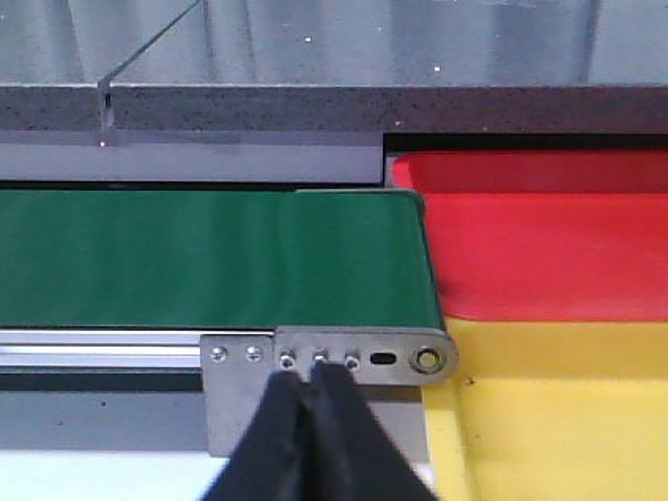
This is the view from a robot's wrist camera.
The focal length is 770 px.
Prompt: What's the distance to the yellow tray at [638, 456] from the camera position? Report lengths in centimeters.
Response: 37.1cm or so.

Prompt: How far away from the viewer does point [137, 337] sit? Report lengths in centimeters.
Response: Somewhere near 34.6cm.

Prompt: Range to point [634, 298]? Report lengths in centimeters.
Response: Close to 49.2cm.

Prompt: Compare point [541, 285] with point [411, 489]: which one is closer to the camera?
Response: Point [411, 489].

